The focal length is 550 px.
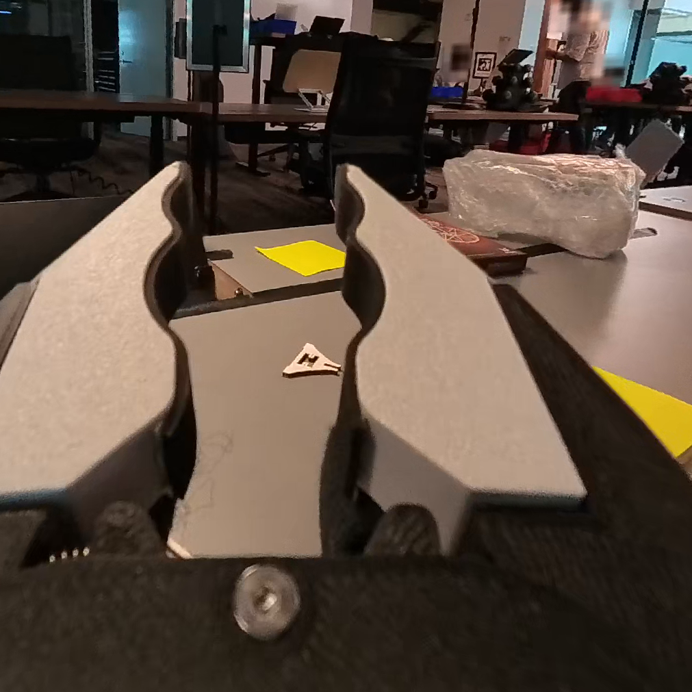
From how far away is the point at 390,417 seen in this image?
3.01 inches

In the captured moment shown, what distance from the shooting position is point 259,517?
23.1 cm

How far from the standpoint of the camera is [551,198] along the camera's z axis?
0.573 m

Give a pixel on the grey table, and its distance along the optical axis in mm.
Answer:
(254, 458), 260 mm

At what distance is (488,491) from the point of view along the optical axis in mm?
71

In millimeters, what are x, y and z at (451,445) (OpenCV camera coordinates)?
(12, 11, 75)

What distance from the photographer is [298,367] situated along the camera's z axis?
12.99 inches

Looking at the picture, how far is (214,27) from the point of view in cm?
182.4

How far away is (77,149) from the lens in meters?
2.447

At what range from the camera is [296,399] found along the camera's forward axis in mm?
307

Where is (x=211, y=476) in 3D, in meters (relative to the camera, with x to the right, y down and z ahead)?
(-0.060, 0.052, 0.247)
